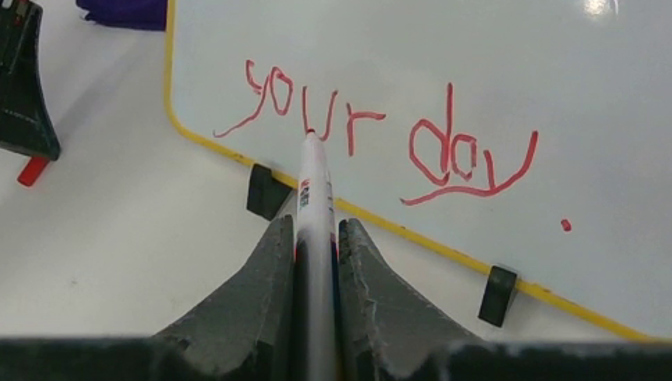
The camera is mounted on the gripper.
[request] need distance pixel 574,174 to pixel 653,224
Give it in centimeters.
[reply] About 3.9 cm, straight-line.
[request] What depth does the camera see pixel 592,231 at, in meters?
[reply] Around 0.281 m.
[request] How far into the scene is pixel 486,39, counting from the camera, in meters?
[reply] It's about 0.282 m away.
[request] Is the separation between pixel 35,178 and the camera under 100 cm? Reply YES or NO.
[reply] YES
